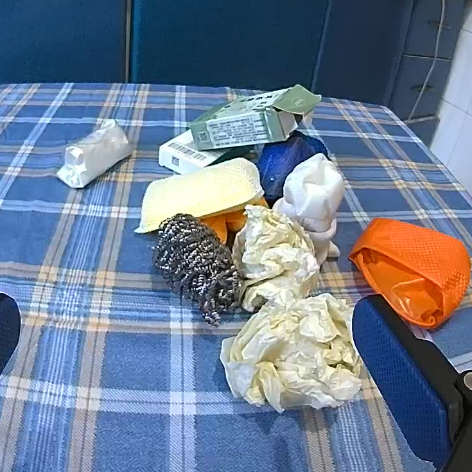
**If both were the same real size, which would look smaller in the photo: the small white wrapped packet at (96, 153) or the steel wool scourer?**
the small white wrapped packet

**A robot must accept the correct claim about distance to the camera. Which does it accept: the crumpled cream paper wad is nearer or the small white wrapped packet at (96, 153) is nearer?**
the crumpled cream paper wad is nearer

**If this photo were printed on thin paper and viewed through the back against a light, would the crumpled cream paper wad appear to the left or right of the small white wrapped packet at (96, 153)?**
left

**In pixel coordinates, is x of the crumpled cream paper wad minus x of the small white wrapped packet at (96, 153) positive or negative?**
positive

